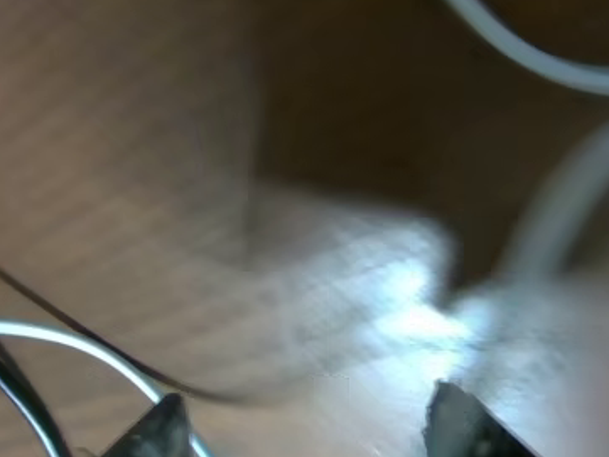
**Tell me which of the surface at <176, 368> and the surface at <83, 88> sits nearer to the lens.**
The surface at <83, 88>

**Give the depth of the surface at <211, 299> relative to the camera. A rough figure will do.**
~0.12 m

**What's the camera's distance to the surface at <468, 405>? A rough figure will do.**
~0.08 m

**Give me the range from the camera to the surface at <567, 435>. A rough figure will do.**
~0.12 m

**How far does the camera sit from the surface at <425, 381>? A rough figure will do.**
~0.12 m

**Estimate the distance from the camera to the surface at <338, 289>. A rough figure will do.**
~0.11 m

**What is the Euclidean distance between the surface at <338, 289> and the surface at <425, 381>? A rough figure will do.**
~0.03 m

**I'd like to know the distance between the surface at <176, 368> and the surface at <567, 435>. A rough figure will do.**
~0.09 m

